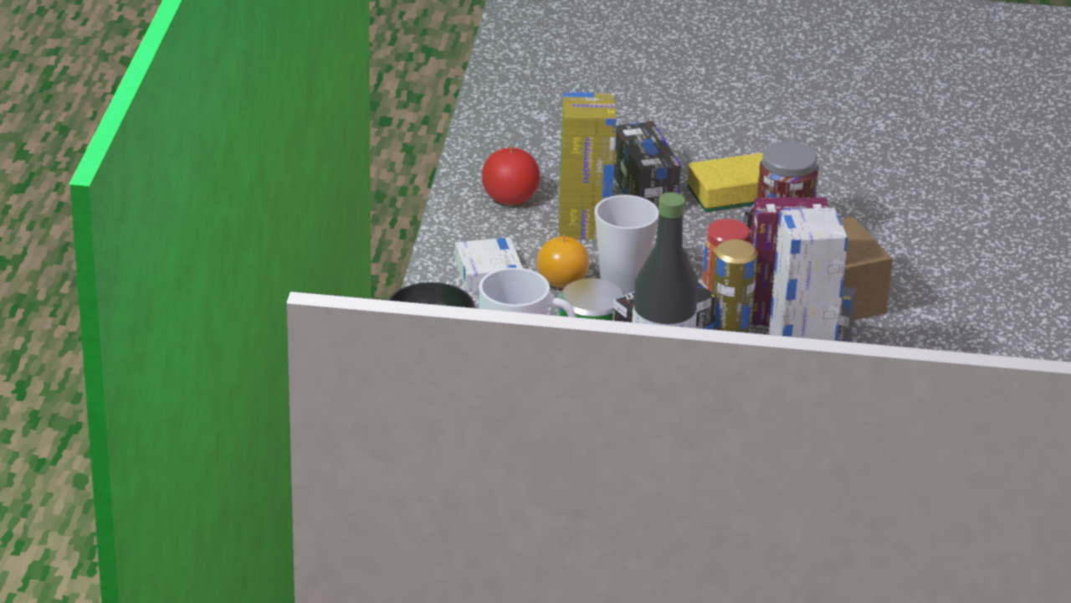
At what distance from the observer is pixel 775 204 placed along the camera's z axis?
3499mm

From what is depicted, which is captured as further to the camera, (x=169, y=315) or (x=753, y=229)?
(x=753, y=229)

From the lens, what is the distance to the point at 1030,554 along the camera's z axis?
290.3cm

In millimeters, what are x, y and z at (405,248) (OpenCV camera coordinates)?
(-243, -99, 5186)

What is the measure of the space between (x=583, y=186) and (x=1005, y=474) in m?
0.994

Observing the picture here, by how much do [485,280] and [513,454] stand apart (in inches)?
23.14

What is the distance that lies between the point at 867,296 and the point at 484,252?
0.504 metres

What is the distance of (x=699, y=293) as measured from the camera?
349.2cm

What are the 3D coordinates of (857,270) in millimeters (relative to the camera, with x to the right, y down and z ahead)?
(411, -40, 3545)

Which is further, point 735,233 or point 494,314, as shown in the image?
point 735,233

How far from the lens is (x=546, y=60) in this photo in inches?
163.51

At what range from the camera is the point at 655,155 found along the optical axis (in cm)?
377.7

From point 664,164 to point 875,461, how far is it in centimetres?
97.8

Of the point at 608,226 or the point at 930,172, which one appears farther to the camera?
the point at 930,172

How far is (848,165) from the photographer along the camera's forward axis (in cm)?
392.0

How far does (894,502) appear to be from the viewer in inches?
113.66

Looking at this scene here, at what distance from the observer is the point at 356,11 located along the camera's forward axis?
14.359 ft
